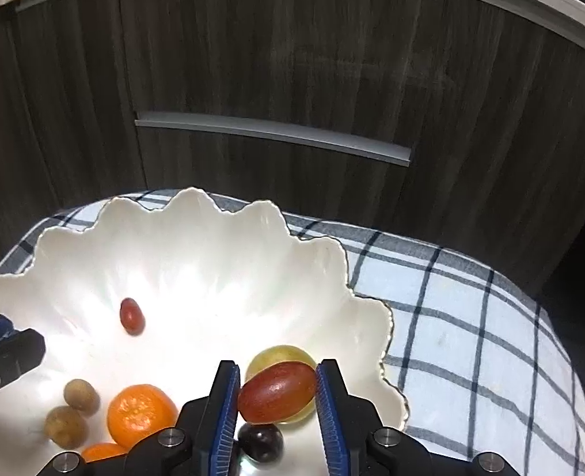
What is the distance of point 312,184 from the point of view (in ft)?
2.37

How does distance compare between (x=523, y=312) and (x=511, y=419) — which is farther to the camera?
(x=523, y=312)

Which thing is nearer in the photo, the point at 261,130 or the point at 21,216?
the point at 261,130

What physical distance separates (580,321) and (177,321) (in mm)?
693

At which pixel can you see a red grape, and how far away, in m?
[276, 392], 0.173 m

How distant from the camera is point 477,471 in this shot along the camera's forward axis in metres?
0.06

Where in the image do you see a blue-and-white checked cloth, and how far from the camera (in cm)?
(474, 327), 27.0 cm

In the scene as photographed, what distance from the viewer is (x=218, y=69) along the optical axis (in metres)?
0.60

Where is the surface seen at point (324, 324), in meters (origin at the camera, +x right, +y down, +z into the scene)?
(0.022, 0.057, 0.232)

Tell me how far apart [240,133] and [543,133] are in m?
0.58

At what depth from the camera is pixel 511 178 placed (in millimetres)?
585

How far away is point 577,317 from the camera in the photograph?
51.5 cm

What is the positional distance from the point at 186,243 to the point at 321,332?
126 millimetres

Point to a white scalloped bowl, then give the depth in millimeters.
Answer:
(186, 235), 274 millimeters

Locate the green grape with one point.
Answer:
(278, 359)

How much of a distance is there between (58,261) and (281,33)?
0.50 meters

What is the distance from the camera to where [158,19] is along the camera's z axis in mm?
547

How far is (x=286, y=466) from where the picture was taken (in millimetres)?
178

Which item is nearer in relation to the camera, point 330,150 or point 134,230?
point 134,230

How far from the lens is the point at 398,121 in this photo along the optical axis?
23.26 inches

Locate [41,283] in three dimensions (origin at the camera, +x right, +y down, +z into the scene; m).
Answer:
(-0.191, 0.030, 0.220)
